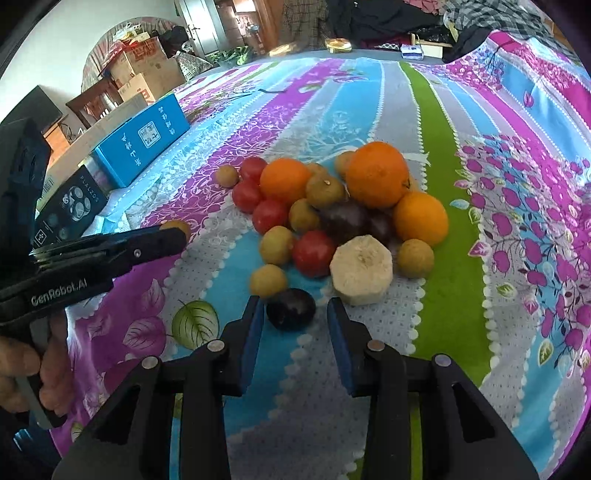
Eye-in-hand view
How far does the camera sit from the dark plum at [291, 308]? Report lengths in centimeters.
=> About 11.2 cm.
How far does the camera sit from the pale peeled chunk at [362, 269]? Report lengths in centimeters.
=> About 11.1 cm.
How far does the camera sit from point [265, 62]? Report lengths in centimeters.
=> About 68.3 cm.
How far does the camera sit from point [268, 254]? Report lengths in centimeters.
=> About 14.0 cm.
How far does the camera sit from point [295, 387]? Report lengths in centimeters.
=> About 10.0 cm.
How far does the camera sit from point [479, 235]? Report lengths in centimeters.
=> About 12.6 cm.
